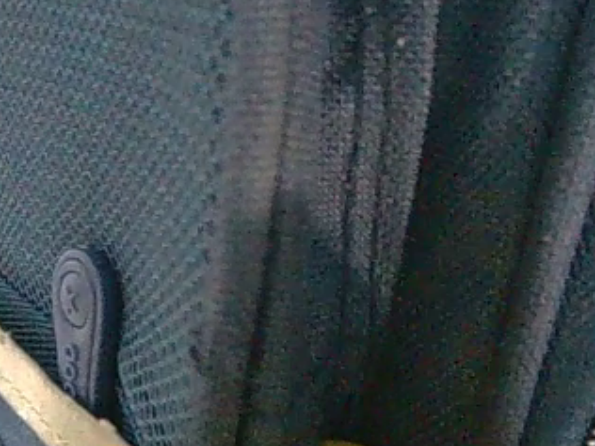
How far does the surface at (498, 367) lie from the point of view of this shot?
0.086 meters, roughly.

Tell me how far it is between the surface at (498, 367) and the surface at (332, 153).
Around 0.033 meters, point to point.

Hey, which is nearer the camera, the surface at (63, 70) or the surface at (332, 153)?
It looks like the surface at (332, 153) is nearer.

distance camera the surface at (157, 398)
It's about 0.084 meters away.

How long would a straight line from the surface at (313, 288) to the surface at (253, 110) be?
Roughly 0.020 meters in a straight line.

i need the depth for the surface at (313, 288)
That's 0.077 meters.

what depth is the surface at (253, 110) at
0.068 meters.

